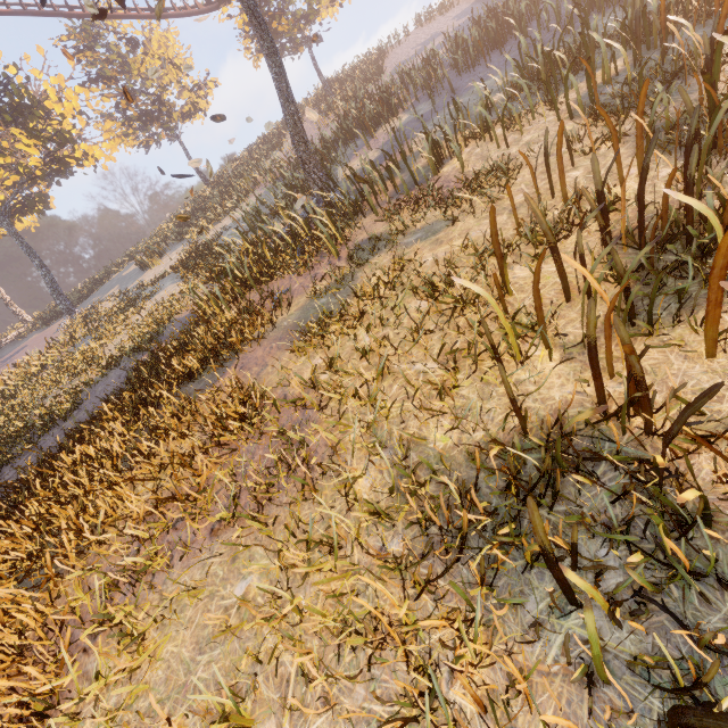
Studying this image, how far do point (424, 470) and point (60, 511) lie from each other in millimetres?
5389

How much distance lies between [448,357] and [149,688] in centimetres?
404

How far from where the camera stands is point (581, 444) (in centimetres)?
266

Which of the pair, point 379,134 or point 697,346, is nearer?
point 697,346

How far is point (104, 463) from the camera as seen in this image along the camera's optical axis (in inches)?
228

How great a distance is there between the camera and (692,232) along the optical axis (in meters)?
3.30

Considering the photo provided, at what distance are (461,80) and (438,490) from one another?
17.0 metres

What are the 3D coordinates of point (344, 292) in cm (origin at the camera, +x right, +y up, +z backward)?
(-37, 132, -678)

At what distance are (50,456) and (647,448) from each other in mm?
9368

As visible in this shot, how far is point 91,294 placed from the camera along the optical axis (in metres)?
33.8

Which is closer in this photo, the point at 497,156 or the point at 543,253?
the point at 543,253

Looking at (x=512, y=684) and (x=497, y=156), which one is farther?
(x=497, y=156)

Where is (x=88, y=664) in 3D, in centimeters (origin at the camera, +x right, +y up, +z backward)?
(-263, -287, -347)

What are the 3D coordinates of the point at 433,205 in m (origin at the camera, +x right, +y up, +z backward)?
(1.42, 3.22, -7.38)

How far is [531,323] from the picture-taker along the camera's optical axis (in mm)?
3459

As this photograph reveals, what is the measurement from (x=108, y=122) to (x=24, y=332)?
21434 millimetres

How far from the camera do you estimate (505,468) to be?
2559 millimetres

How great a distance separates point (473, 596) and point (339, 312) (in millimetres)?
4574

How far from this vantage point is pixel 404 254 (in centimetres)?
613

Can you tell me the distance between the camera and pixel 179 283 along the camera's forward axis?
1538 cm

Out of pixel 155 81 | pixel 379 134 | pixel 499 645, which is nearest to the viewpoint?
pixel 499 645

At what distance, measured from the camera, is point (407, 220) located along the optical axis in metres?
7.86

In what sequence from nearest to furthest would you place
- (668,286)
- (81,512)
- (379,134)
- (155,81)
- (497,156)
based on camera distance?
(668,286), (81,512), (497,156), (379,134), (155,81)
